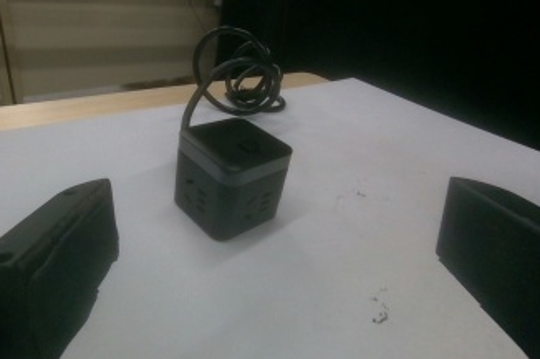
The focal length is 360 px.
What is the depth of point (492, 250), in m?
0.07
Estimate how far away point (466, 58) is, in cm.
69.4
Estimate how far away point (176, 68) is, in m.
1.72
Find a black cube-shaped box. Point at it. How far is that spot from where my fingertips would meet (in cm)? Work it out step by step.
Where the fingertips would meet: pixel (272, 194), depth: about 11.4 cm
Black cube-shaped box: pixel (232, 157), depth: about 21.9 cm
Ahead = object depth - fingertip depth = 21.9 - 11.4 = 10.5 cm
Right of the fingertips: about -1.5 cm
Down from the fingertips: about -1.5 cm
Distance = sqrt(ahead^2 + right^2 + down^2) = sqrt(10.5^2 + (-1.5)^2 + (-1.5)^2) = 10.7 cm
